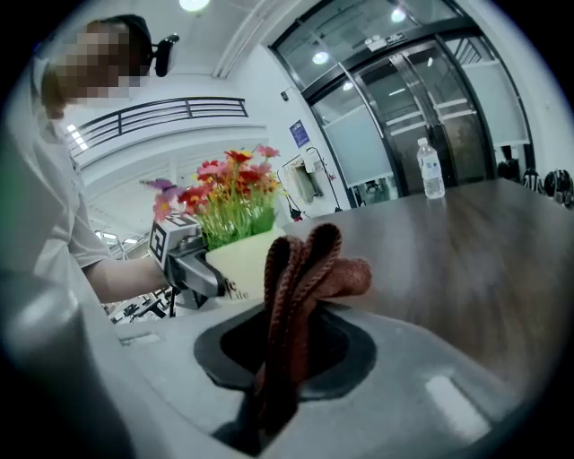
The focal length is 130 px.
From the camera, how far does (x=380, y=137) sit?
64.71 inches

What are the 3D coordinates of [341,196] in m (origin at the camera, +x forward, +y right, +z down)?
(2.452, 1.006, -0.635)

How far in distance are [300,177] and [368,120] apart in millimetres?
1523

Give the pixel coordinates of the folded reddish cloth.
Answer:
(309,264)

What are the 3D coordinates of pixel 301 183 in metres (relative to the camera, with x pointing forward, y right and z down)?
(2.159, 0.219, -0.770)

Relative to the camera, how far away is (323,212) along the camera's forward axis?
2.599m

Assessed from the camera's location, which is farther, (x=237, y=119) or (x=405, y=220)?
(x=237, y=119)

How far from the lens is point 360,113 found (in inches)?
65.55

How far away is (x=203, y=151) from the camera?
2043 mm

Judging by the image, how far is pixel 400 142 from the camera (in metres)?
1.516

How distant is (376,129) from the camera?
165.2 cm

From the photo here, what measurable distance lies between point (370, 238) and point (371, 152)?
7.771ft

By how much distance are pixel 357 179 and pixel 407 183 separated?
88.1 cm

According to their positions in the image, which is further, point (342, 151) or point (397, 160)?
point (342, 151)

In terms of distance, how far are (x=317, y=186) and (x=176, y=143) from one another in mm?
2495

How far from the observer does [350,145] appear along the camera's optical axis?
6.774 feet

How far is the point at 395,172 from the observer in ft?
5.696

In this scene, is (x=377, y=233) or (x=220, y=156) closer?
(x=377, y=233)
